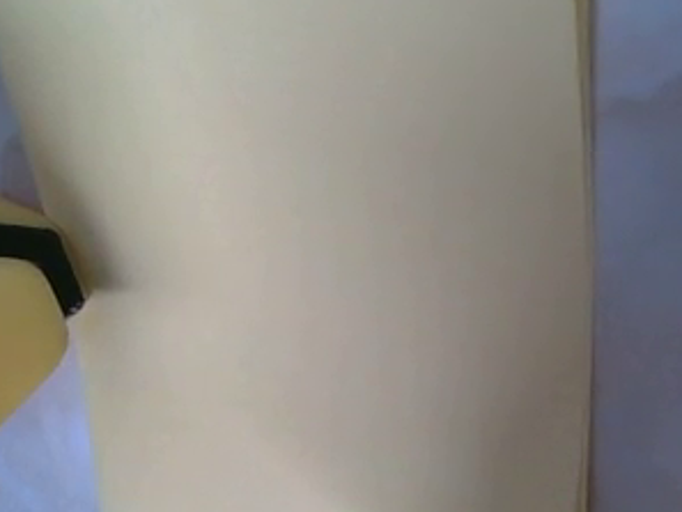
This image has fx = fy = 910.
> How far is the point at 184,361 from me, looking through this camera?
The distance from the camera to the point at 184,361 is 13.5 cm.
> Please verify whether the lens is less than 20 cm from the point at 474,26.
Yes.
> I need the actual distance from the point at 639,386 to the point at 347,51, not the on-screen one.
As the crow flies, the point at 639,386 to the point at 347,51 is 4.5 cm.
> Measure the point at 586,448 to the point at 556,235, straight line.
The real-world distance between the point at 586,448 and the point at 556,235 is approximately 2.2 cm.
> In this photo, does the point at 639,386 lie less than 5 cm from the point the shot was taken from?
No.
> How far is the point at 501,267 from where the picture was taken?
The camera's distance to the point at 501,267 comes out to 8.8 cm.
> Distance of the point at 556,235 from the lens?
The point at 556,235 appears at a camera distance of 8.3 cm.
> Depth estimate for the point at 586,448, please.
From the viewpoint of this photo, the point at 586,448 is 8.6 cm away.
